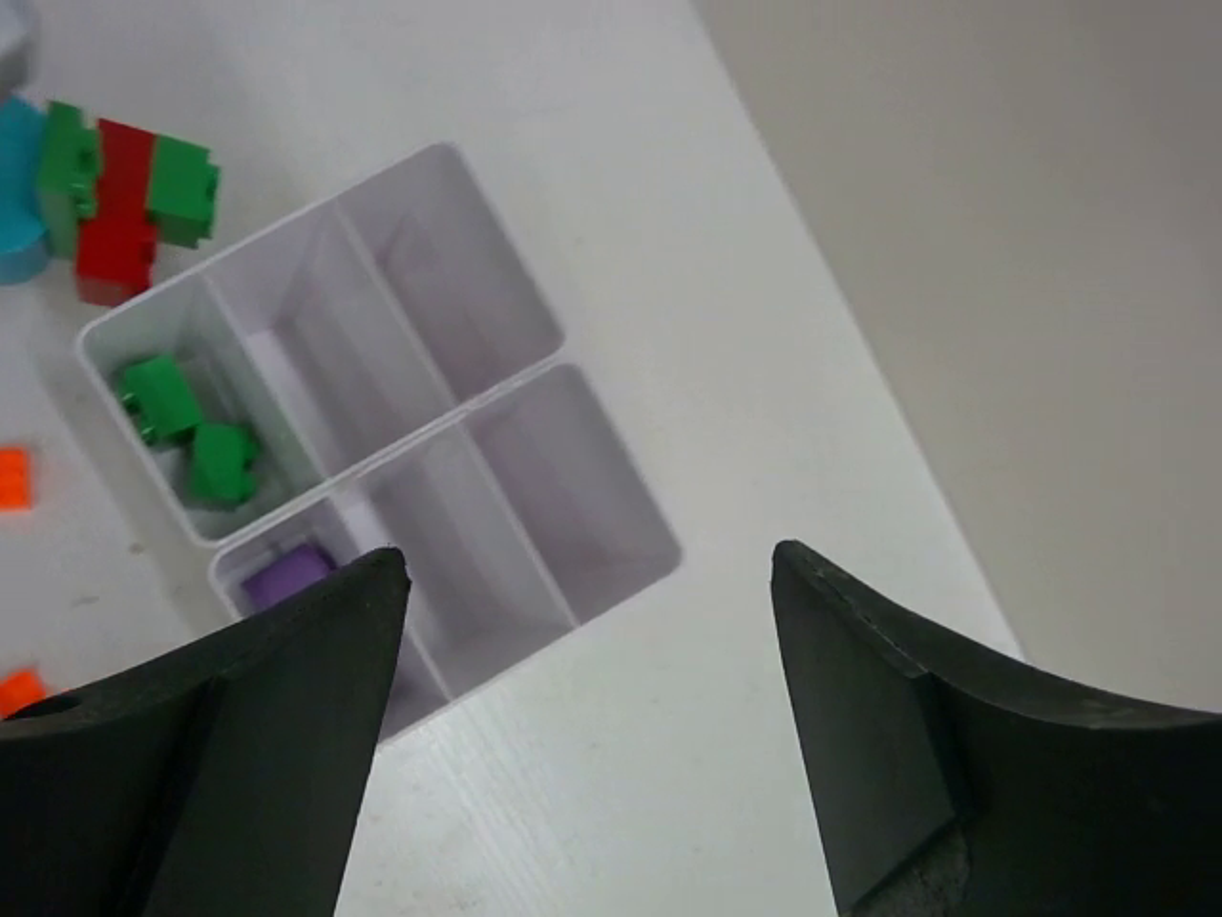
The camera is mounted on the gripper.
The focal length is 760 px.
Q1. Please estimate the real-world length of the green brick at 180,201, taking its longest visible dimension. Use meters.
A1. Roughly 0.040 meters.

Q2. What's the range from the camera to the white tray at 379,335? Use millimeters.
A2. Roughly 307 millimeters.

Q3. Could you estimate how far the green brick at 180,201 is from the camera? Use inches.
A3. Roughly 11.5 inches.

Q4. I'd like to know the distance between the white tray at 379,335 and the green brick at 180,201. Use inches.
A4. Roughly 3.6 inches.

